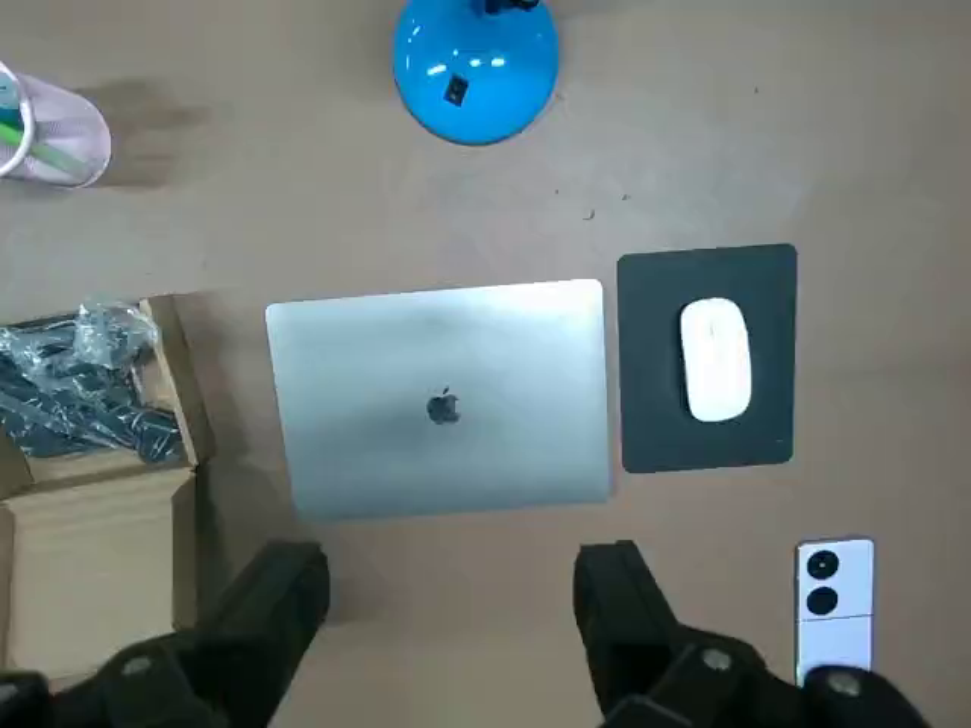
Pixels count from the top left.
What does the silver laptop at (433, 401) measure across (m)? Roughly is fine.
I'd say 0.21 m.
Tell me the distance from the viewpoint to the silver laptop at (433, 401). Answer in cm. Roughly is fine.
55 cm or so.
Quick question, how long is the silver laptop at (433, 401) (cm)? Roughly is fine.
Approximately 31 cm.
